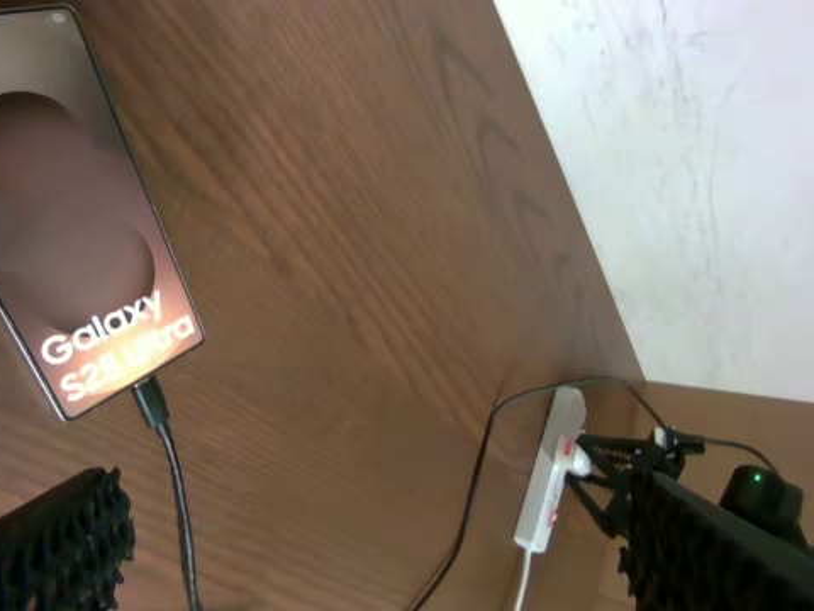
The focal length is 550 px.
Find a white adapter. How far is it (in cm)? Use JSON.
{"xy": [560, 457], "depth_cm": 66.5}
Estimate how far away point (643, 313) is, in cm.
90.4
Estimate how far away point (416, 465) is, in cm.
48.0
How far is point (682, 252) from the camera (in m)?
0.735
